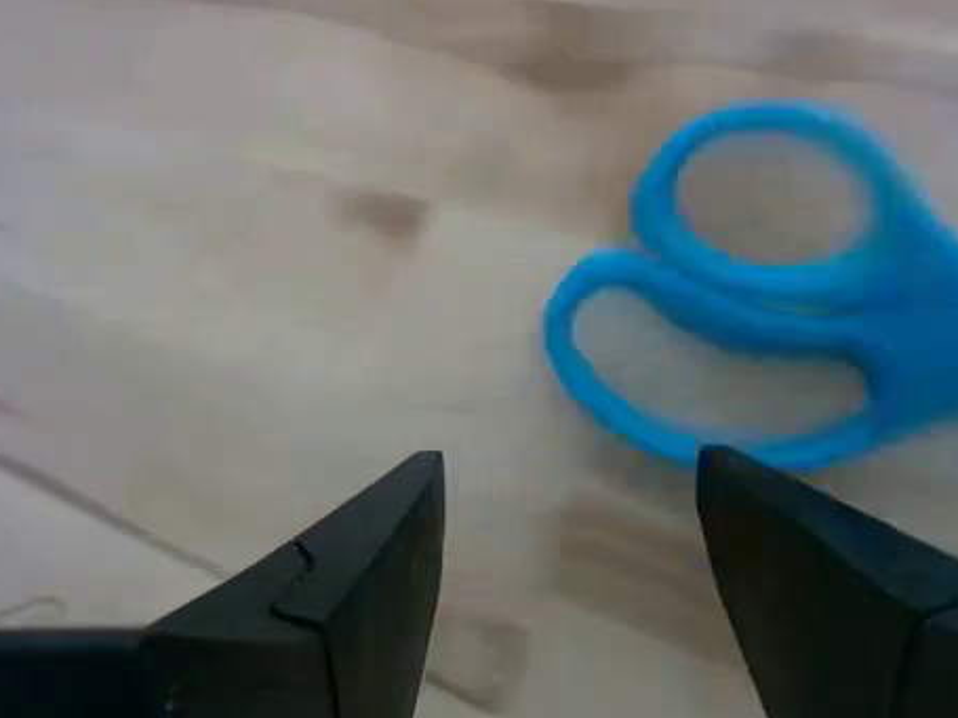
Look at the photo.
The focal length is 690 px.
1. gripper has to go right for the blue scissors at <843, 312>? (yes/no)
Yes.
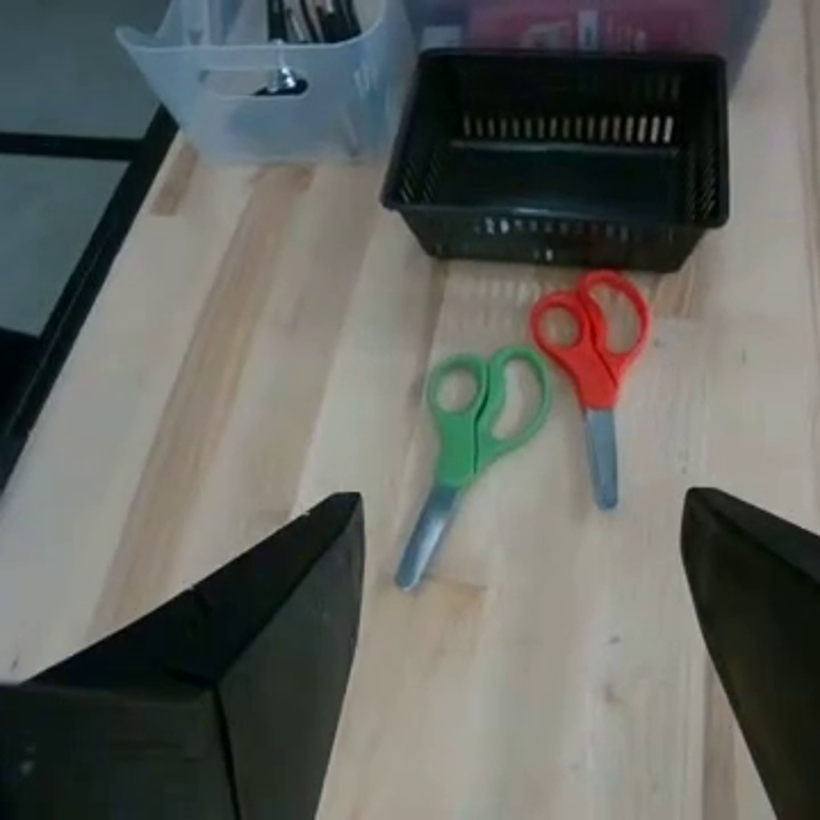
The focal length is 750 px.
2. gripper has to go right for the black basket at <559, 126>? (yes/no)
Yes.
